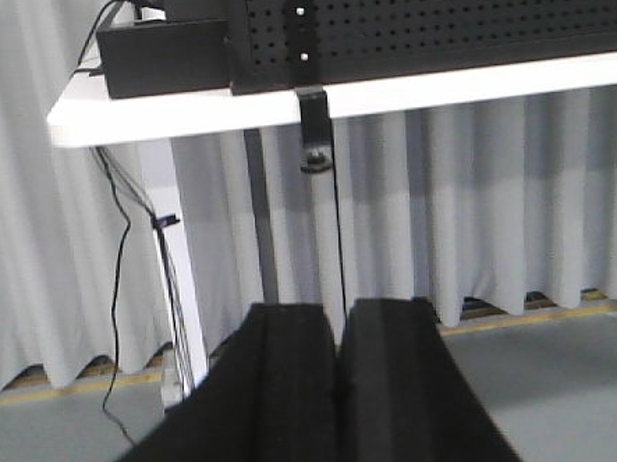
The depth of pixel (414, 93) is 70.0 cm.
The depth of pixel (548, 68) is 71.1 cm.
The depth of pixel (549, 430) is 140.8 cm.
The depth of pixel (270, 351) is 9.9 cm.
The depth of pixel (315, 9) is 67.1 cm.
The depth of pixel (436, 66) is 71.6 cm.
